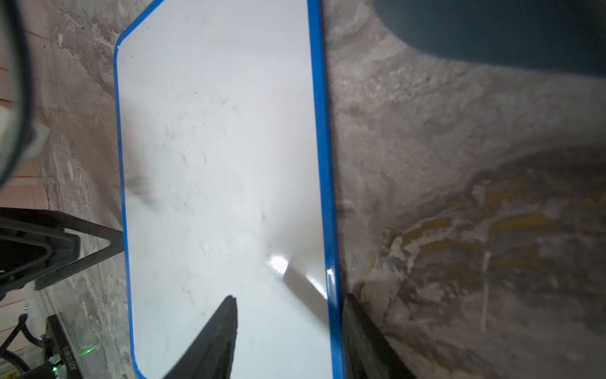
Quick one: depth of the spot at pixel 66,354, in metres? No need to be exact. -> around 0.31m
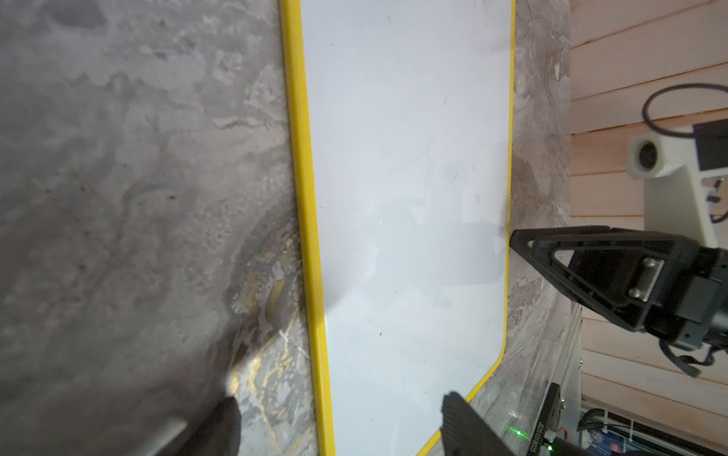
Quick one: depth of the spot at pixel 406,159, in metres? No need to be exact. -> around 0.15m
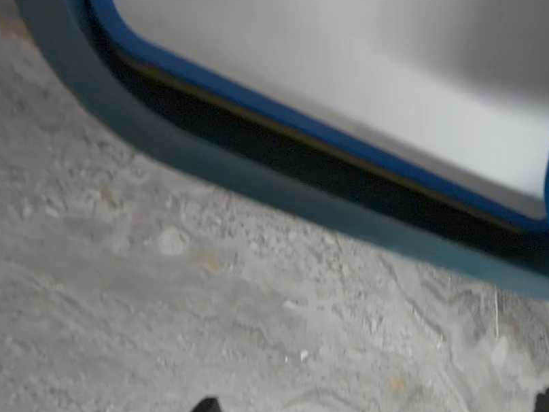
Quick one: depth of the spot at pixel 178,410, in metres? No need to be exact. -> around 0.19m
